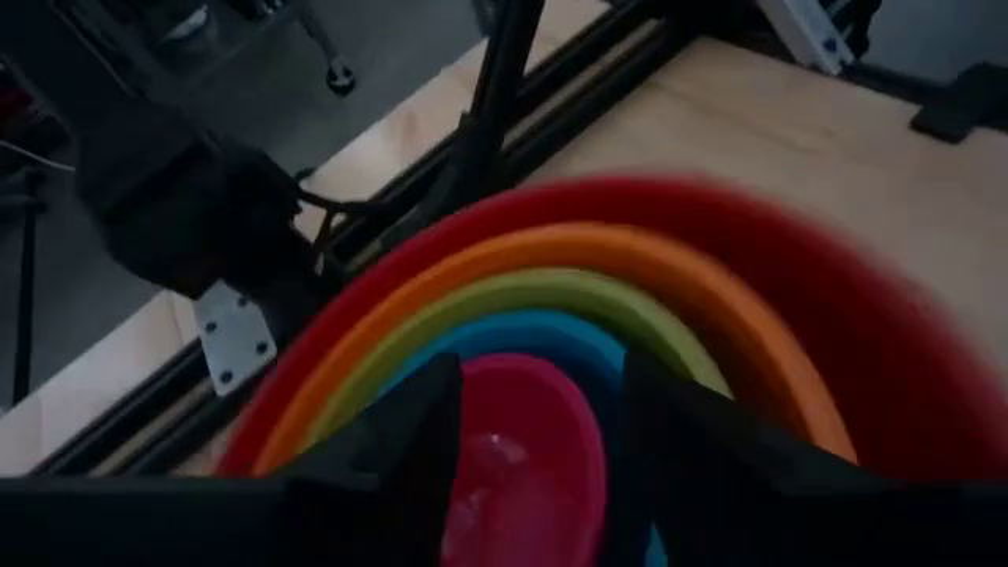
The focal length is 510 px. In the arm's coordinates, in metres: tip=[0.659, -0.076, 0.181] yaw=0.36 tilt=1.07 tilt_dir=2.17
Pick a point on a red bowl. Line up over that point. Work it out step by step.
Red bowl: at (915, 391)
Going straight down, the gripper lands at: (678, 534)
Error right in the image ≈ 0.088 m
Error up in the image ≈ 0.018 m
Image right, in the arm's axes = (cos(yaw), sin(yaw)) = (cos(0.36), sin(0.36)) = (0.936, 0.352)
Image up, in the arm's axes = (-sin(yaw), cos(yaw)) = (-0.352, 0.936)
Move = error right × image right + error up × image up = 0.088 × (0.936, 0.352) + 0.018 × (-0.352, 0.936) = (0.076, 0.048) m
Target = tip + move = (0.659, -0.076) + (0.076, 0.048) = (0.735, -0.028) m
Distance to move = √(0.076² + 0.048²) = 0.090 m
Lined up already (within 0.02 m)? 0.090 ≥ 0.02, so no
